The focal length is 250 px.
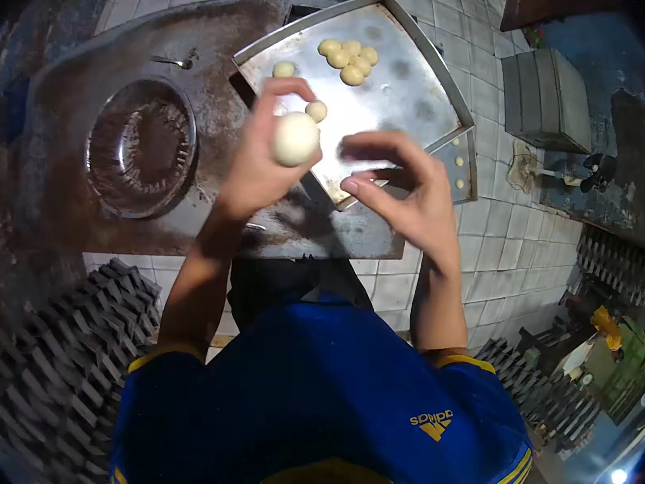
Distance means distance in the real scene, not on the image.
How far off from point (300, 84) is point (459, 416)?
0.355 m

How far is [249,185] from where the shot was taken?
22.9cm

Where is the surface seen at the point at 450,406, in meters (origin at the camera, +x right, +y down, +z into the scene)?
(0.136, 0.171, 0.197)

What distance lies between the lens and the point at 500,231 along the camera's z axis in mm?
1676

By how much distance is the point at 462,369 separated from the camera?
0.262 meters

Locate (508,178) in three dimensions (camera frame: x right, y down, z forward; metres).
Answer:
(1.481, -0.509, 1.552)

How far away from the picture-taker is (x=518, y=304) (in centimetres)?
200.2

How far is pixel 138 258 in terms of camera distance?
134.5cm

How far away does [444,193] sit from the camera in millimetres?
211

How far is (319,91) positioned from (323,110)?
0.054 m

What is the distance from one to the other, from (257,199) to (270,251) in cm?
44.6

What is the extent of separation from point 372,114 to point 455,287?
0.470m

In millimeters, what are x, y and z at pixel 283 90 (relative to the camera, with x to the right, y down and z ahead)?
(-32, -128, 183)

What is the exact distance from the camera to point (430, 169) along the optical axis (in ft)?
0.666

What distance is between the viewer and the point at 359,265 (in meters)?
1.584

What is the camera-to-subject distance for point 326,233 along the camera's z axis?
2.269 ft
